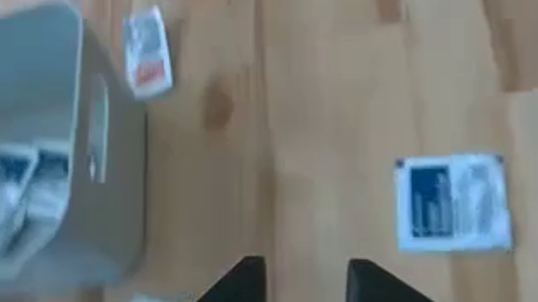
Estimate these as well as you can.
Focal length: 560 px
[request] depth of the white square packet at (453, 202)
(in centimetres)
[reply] 27.0 cm
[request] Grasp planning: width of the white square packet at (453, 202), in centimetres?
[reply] 5.3 cm
